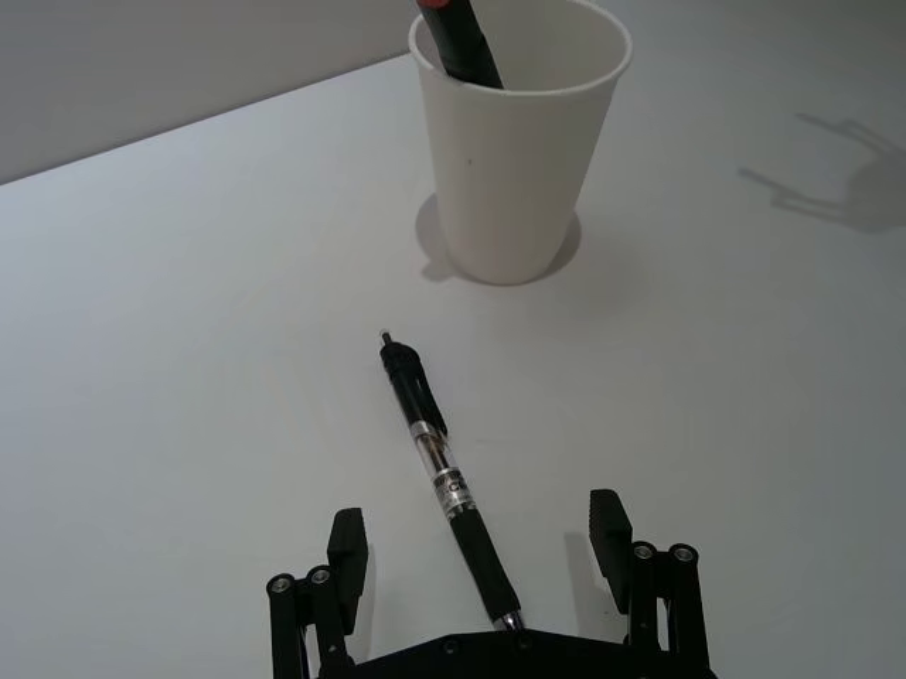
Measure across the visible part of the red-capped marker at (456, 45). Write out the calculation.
Actual span ≈ 1.6 cm
Opposite edges: (439, 53), (483, 34)
Span in pixels = √((483 − 439)² + (53 − 34)²) = 48 px
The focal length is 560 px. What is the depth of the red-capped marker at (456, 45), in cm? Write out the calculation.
Depth = focal length × actual span ÷ span in pixels = 560 × 1.6 ÷ 48 = 18.7 cm
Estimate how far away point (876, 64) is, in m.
0.487
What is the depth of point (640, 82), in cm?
43.5
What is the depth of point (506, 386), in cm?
25.7
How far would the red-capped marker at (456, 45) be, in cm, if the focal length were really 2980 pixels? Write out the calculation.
Depth = focal length × actual span ÷ span in pixels = 2980 × 1.6 ÷ 48 = 99.3 cm
